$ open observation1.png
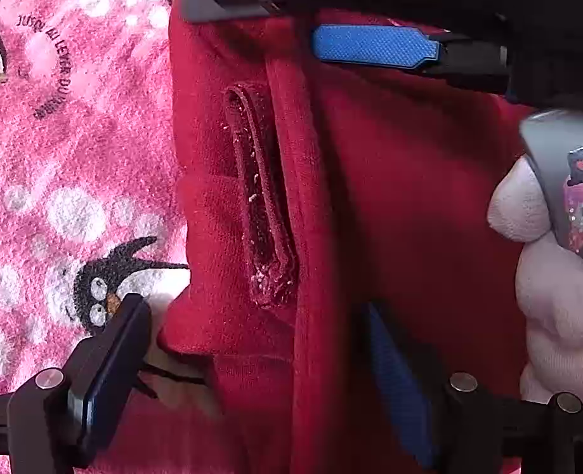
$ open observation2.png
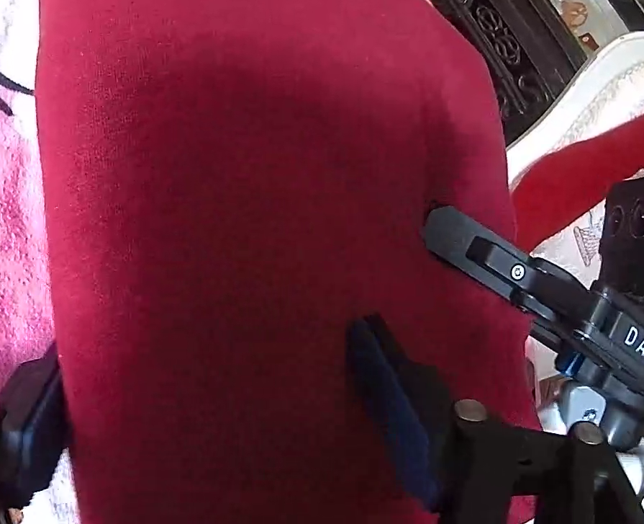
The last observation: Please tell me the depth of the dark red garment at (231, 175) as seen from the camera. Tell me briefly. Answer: Roughly 9.9 centimeters from the viewpoint.
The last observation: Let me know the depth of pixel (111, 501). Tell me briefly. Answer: Depth: 8.1 centimeters.
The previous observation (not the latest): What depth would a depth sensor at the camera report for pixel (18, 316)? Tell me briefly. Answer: About 8.6 centimeters from the camera.
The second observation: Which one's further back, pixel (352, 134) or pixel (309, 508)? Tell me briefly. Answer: Pixel (352, 134) is the more distant one.
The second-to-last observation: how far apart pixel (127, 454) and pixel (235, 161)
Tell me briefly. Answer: My estimate is 9.4 centimeters.
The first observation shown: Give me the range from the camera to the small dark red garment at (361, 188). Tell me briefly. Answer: It's about 14.2 centimeters away.
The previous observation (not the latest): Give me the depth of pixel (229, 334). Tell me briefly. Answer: It's about 10.2 centimeters away.
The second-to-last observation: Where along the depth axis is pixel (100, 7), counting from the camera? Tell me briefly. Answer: 12.5 centimeters.
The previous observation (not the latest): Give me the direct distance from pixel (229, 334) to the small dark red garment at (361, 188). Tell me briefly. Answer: About 7.3 centimeters, straight-line.
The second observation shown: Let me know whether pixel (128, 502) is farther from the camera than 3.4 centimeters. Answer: Yes.
